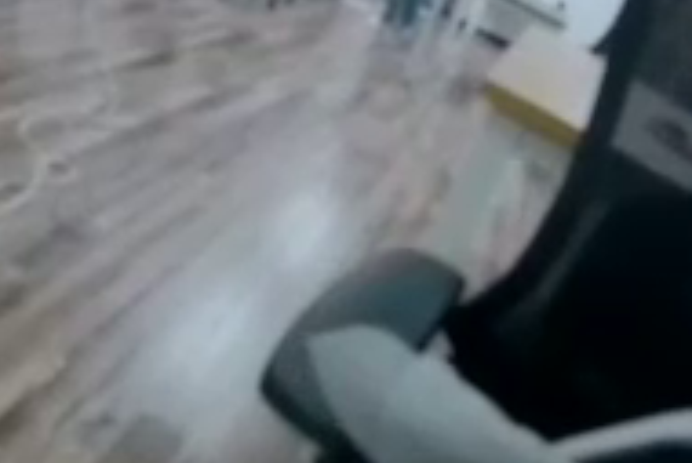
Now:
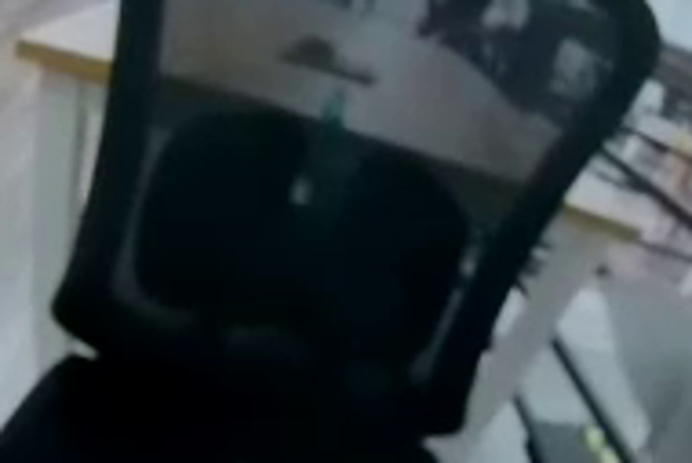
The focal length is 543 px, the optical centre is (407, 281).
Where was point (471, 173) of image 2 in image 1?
out of view
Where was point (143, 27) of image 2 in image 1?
[610, 107]
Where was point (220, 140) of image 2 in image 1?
[650, 218]
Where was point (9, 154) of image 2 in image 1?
[303, 152]
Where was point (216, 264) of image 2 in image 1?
[617, 317]
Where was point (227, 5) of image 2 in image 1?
[675, 104]
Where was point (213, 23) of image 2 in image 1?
[661, 116]
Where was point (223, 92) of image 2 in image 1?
[667, 178]
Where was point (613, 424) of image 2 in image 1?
out of view
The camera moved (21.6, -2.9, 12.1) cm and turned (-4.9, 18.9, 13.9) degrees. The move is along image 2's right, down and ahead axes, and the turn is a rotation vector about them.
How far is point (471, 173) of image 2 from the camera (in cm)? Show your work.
In image 1: out of view, so can't triangulate
Depth by eye ≈ 52.2 cm
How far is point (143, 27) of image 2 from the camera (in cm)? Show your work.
In image 1: (610, 107)
Lens distortion: too large to triangulate
Depth by eye ≈ 43.8 cm
